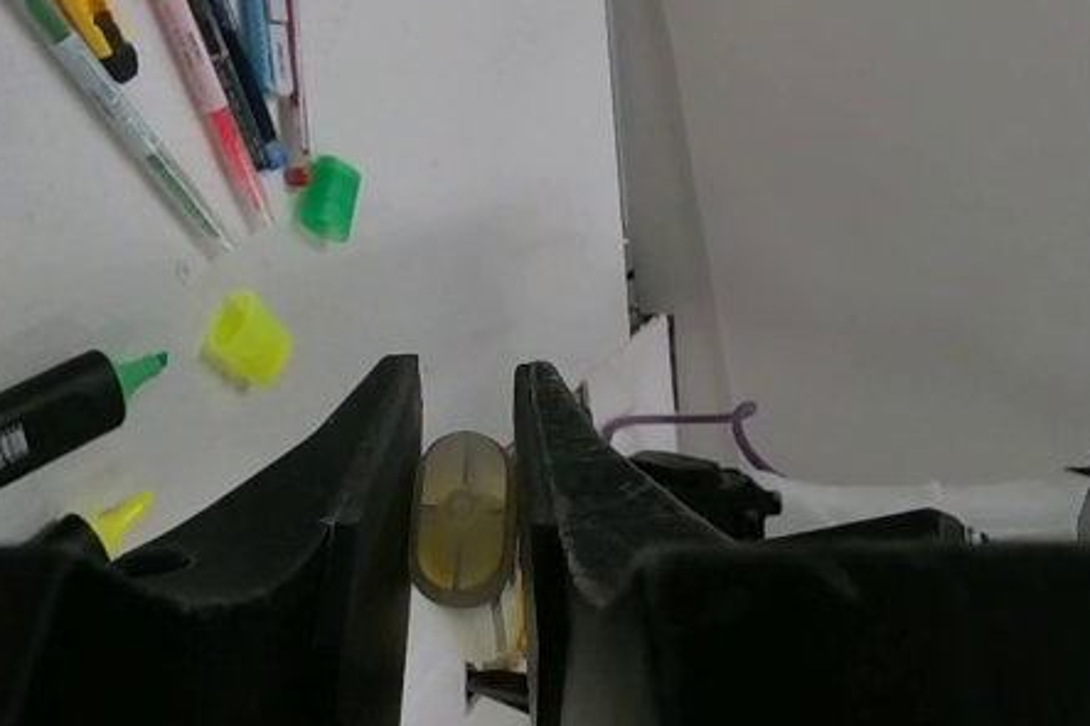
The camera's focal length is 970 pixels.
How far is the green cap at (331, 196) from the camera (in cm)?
41.6
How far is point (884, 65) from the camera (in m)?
0.768
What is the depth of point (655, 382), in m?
0.839
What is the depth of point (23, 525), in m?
0.295
